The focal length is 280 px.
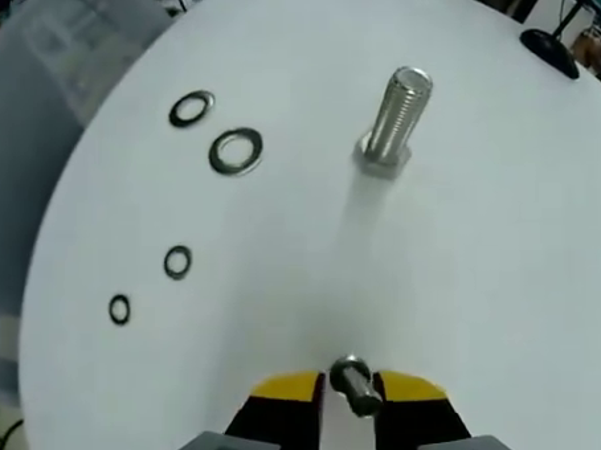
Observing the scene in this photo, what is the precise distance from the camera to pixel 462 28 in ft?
0.745

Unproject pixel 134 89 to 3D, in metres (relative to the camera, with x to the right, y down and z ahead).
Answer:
(-0.153, -0.124, 0.200)

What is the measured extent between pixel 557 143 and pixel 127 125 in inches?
14.67

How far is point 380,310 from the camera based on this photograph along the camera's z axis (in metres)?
0.132

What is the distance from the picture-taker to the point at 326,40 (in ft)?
0.676

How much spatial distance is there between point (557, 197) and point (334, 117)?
185mm

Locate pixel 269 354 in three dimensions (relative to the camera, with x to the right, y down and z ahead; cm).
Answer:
(-1.7, 6.3, 12.7)

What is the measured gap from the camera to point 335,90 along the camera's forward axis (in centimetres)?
18.2

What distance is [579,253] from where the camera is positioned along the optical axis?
0.135 metres

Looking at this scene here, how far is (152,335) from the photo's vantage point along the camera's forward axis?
0.431 feet

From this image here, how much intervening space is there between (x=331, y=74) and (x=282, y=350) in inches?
7.34

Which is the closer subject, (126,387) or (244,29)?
(126,387)

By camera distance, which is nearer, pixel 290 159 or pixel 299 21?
pixel 290 159

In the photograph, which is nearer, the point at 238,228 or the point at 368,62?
the point at 238,228

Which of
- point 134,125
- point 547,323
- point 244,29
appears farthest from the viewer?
point 244,29

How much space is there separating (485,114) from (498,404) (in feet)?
0.691

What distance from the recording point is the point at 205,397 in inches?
4.71

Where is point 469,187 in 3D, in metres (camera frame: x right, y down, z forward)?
(0.106, -0.026, 0.154)

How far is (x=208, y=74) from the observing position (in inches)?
7.70

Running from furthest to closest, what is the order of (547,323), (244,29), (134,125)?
(244,29) > (134,125) > (547,323)

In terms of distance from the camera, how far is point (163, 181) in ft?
0.533

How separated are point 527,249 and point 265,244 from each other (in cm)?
16.5

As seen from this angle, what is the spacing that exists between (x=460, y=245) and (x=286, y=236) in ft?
0.322
